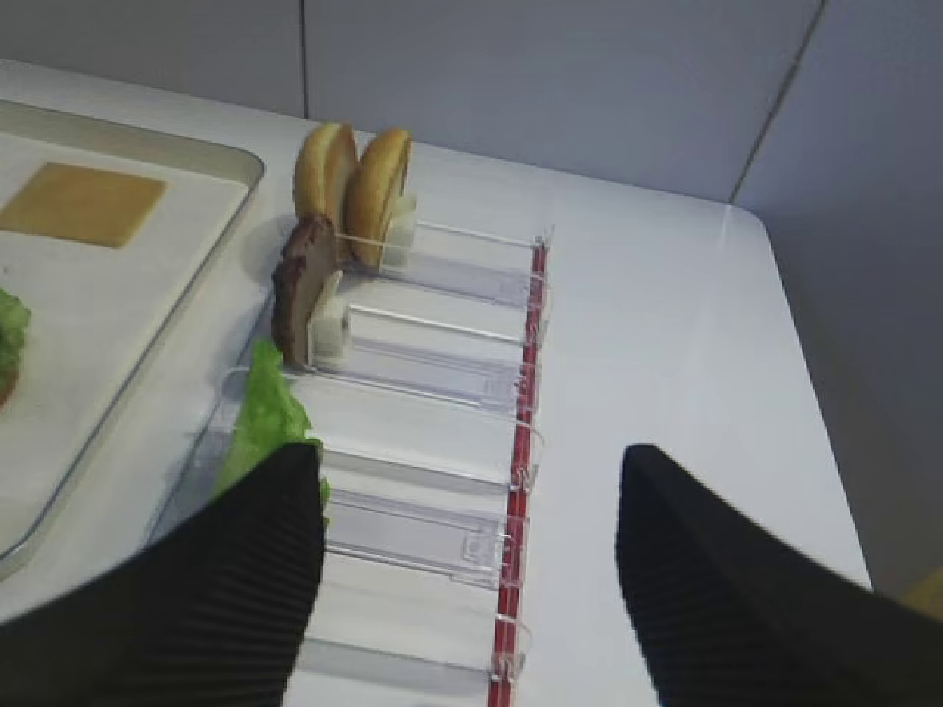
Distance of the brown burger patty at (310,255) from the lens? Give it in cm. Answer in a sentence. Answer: The photo places the brown burger patty at (310,255) at a depth of 40.1 centimetres.
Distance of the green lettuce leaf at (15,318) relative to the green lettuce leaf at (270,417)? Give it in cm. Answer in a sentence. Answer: The direct distance between the green lettuce leaf at (270,417) and the green lettuce leaf at (15,318) works out to 21.1 centimetres.
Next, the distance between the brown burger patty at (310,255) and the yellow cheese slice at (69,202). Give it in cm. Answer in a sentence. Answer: The real-world distance between the brown burger patty at (310,255) and the yellow cheese slice at (69,202) is approximately 24.8 centimetres.
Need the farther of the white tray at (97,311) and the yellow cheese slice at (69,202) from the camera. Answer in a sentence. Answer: Given the white tray at (97,311) and the yellow cheese slice at (69,202), the farther one from the lens is the yellow cheese slice.
